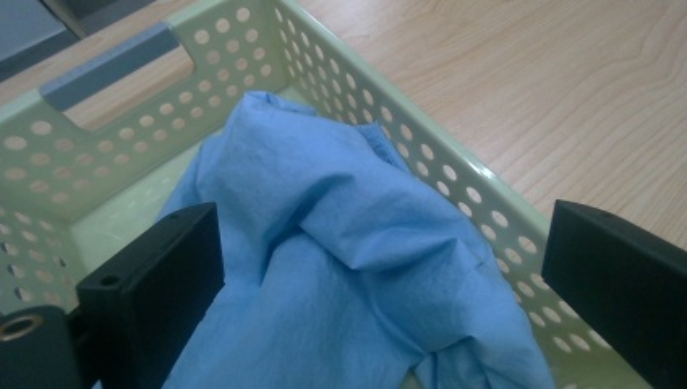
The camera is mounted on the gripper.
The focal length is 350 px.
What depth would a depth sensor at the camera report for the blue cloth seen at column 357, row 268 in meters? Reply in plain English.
The camera sees the blue cloth seen at column 357, row 268 at a depth of 0.155 metres.
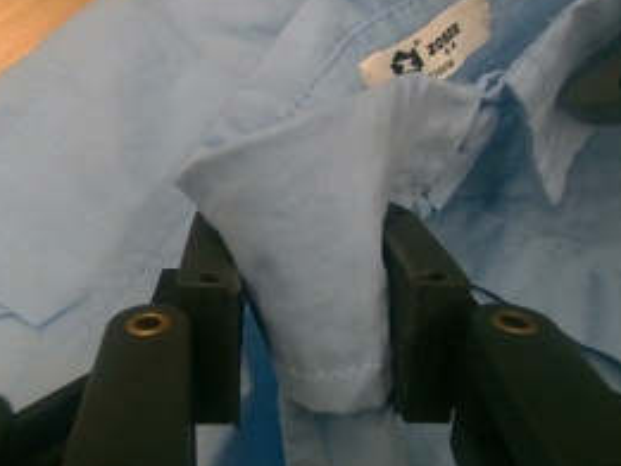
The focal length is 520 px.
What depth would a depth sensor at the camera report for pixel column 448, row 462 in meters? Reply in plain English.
The camera sees pixel column 448, row 462 at a depth of 0.099 metres.
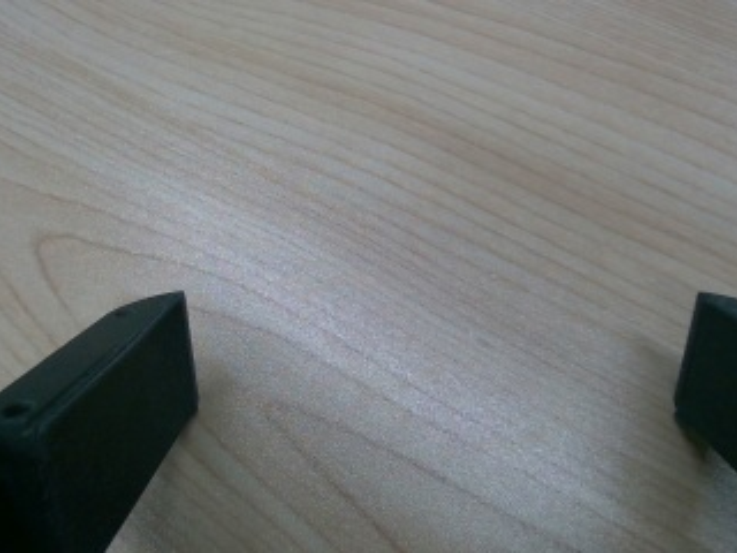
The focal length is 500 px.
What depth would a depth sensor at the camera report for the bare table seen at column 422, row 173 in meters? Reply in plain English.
The camera sees the bare table seen at column 422, row 173 at a depth of 0.120 metres.
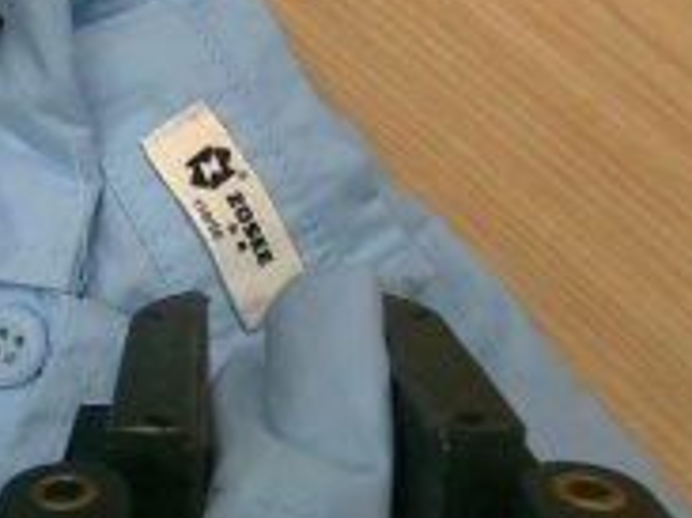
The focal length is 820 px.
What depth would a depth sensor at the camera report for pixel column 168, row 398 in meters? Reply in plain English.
The camera sees pixel column 168, row 398 at a depth of 0.075 metres.
